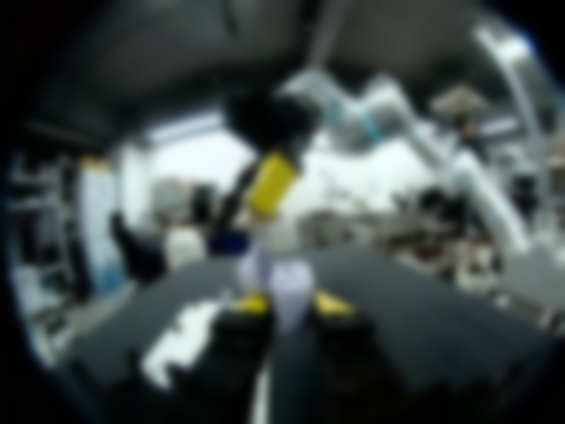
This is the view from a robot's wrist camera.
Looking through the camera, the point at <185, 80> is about 6.5 feet away.
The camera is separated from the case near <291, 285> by 0.3 feet.
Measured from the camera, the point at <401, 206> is 8.9 feet away.
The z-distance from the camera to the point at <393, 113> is 0.8 feet.
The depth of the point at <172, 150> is 9.5 feet.
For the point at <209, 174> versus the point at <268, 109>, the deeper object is the point at <209, 174>.
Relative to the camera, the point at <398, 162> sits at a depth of 10.5 feet.
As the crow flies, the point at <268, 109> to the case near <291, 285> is 0.6 feet.
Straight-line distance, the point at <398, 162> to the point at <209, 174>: 11.8 feet.
